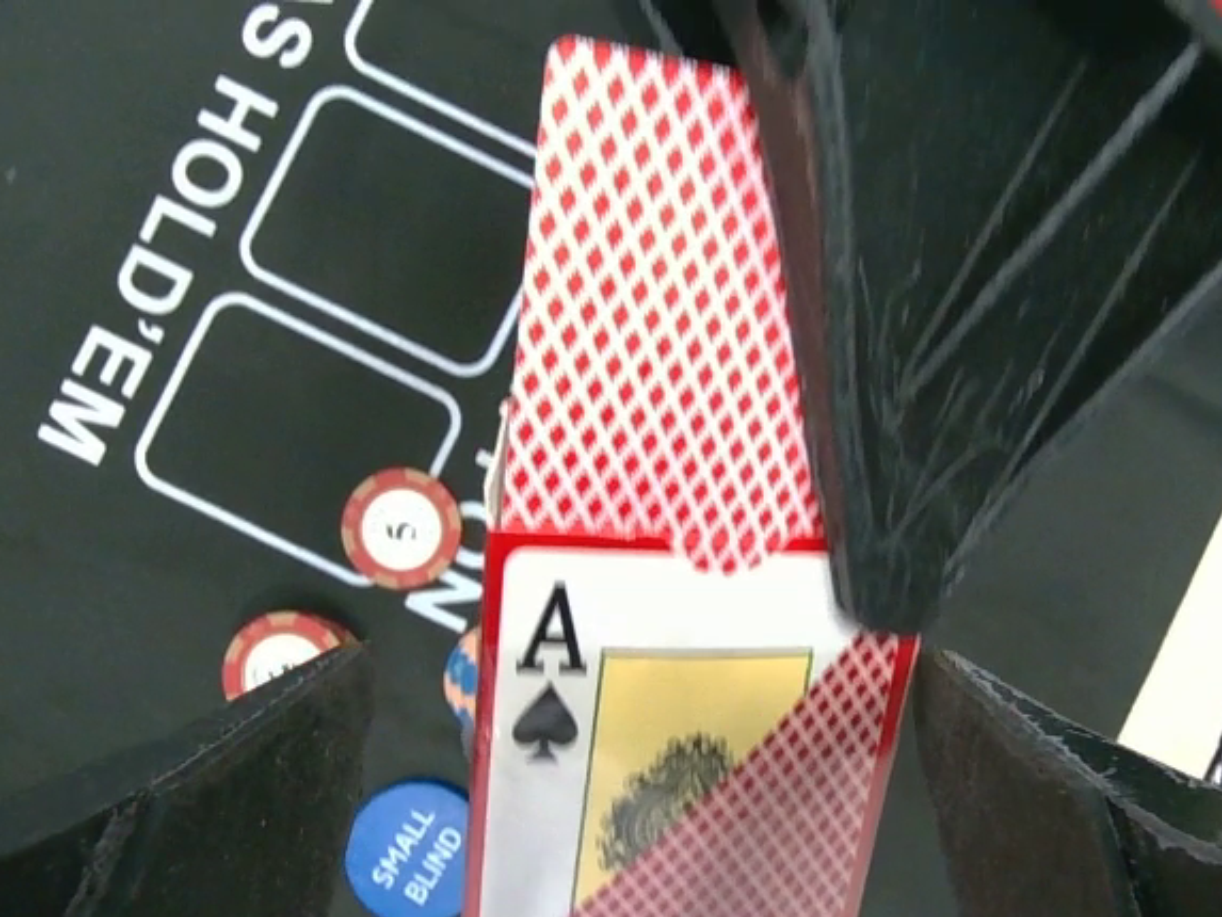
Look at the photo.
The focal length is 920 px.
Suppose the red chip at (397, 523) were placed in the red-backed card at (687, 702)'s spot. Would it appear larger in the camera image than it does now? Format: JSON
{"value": "yes"}
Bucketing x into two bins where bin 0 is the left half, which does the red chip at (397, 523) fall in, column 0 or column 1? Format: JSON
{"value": "column 0"}
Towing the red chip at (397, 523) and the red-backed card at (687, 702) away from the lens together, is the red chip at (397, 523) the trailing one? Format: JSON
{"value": "no"}
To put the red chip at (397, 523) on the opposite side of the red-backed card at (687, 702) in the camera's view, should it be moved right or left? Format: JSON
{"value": "right"}
